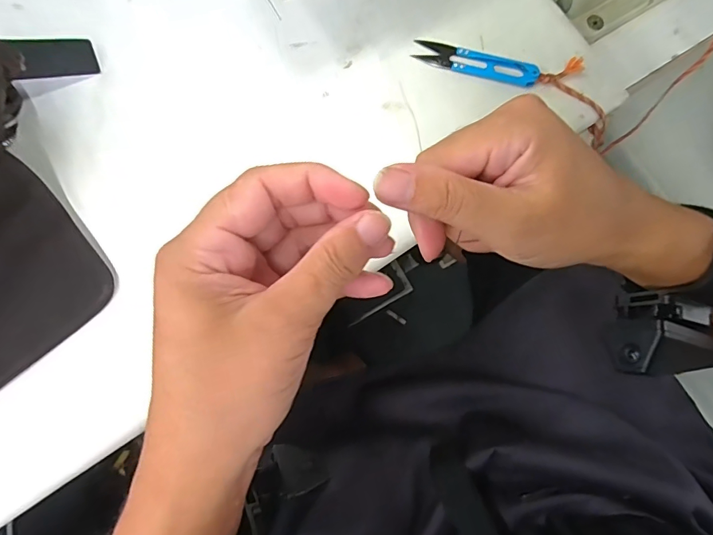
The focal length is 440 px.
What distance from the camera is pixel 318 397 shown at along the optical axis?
48.7 centimetres

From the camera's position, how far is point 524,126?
0.601 ft

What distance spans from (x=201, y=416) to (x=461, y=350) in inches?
15.79

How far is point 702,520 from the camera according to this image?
348 millimetres

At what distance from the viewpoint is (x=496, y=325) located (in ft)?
1.597

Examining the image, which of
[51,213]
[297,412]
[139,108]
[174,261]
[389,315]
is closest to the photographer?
[174,261]

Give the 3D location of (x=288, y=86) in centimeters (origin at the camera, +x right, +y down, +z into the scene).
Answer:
(-5.4, -14.7, 36.3)

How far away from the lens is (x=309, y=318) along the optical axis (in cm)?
17.5

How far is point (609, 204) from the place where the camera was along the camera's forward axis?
0.190 metres

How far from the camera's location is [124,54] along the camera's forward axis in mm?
372

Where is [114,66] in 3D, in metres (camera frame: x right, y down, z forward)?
(-0.194, -0.162, 0.370)

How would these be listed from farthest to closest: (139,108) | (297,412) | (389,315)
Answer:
(389,315) > (297,412) > (139,108)

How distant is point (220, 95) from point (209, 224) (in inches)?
9.05

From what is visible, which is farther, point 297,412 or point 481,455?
point 297,412

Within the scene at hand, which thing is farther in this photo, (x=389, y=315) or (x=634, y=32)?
(x=389, y=315)

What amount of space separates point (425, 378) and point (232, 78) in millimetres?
382

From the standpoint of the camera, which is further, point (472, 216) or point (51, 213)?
point (51, 213)

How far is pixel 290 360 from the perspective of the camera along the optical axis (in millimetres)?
170

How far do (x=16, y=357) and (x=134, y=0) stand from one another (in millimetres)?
299

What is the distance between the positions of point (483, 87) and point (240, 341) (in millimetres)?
294

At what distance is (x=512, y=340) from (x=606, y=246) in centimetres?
29.3

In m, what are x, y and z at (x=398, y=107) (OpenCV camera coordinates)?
(0.035, -0.130, 0.356)

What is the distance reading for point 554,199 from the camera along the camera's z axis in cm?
18.4
